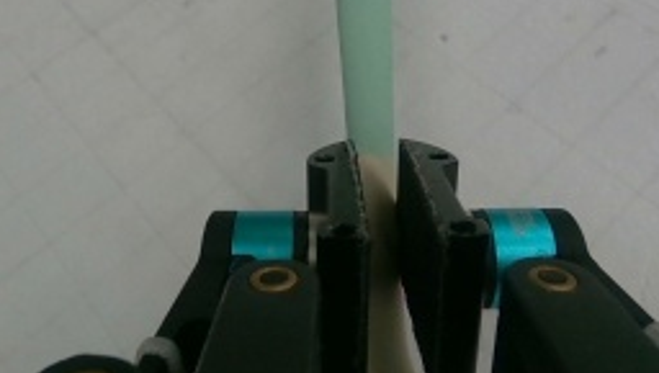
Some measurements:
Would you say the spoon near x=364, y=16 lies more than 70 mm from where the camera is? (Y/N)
Y.
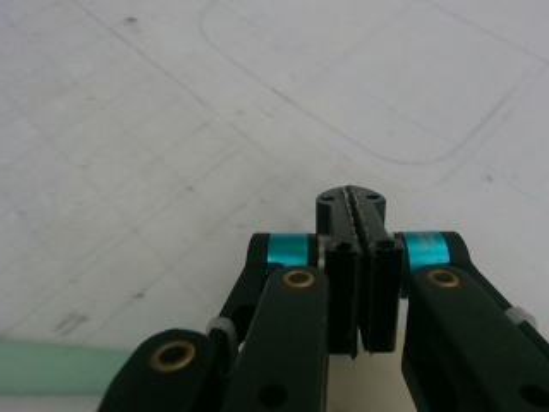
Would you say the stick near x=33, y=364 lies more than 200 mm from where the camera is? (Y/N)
N.
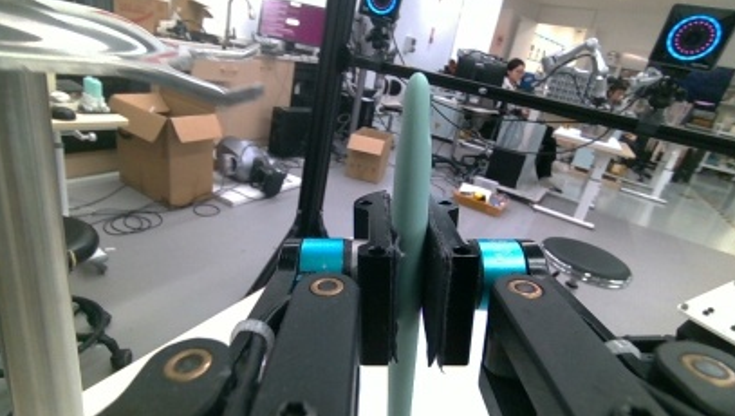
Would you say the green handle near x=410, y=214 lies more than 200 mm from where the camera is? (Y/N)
N.
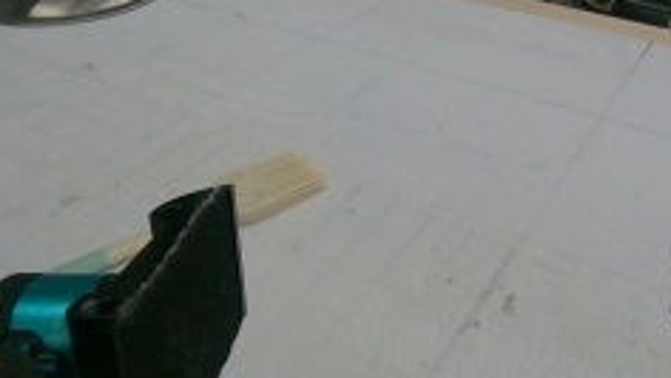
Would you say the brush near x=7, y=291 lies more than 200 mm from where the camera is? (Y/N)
N.
